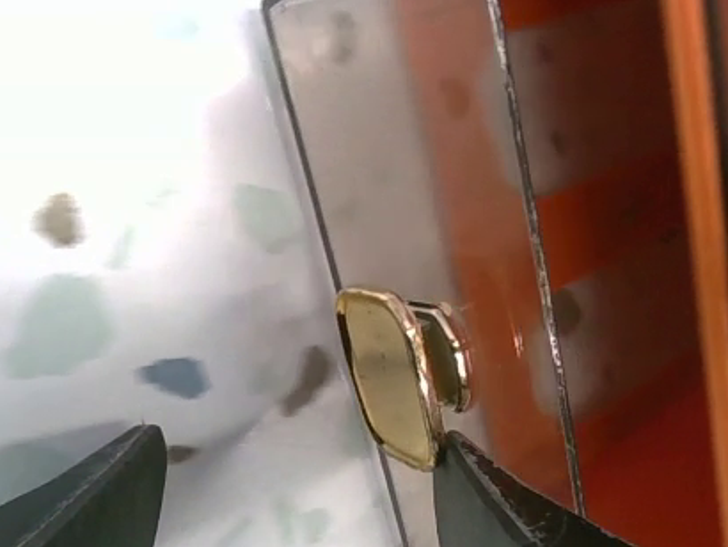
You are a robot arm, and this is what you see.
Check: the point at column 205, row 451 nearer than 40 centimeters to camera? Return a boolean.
true

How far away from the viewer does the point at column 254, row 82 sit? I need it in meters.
The depth is 0.161 meters.

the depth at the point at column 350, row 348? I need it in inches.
The depth is 6.0 inches.

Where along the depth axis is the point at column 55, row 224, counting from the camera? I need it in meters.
Roughly 0.138 meters.

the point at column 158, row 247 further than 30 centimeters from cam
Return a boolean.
false

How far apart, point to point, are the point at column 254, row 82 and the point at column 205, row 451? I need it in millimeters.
roughly 86 millimeters

